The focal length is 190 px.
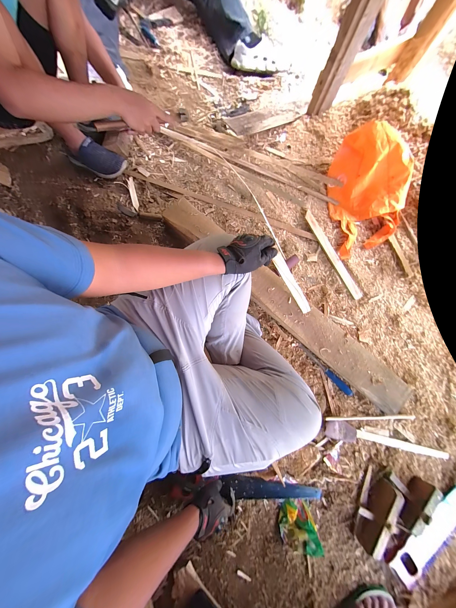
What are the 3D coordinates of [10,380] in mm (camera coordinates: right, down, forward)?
(-177, 62, 157)

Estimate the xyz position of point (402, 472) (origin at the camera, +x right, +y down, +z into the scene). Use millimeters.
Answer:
(563, 544, 623)

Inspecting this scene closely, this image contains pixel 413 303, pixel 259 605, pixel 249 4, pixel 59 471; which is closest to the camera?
pixel 59 471

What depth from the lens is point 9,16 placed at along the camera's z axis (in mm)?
449

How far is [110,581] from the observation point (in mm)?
304

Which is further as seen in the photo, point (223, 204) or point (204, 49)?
point (204, 49)

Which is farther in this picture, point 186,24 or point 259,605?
point 186,24

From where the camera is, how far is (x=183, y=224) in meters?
0.740

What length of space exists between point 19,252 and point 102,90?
0.547m

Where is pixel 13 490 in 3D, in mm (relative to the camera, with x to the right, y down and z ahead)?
(-154, 134, 139)

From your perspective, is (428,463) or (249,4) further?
(249,4)

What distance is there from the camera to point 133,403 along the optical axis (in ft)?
0.851

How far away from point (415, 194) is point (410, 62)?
666 millimetres

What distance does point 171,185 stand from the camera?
841mm

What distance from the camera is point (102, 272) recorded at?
0.346 metres

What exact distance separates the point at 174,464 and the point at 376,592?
770 millimetres

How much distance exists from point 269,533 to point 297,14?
8.439 feet

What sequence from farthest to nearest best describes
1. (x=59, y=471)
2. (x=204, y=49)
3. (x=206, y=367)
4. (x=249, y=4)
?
(x=249, y=4)
(x=204, y=49)
(x=206, y=367)
(x=59, y=471)

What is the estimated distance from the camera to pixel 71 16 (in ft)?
1.942

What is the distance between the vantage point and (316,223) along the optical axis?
83.4 centimetres

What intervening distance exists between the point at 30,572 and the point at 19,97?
2.626 ft

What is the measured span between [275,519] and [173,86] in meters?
1.794

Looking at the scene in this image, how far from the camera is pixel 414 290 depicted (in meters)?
0.776
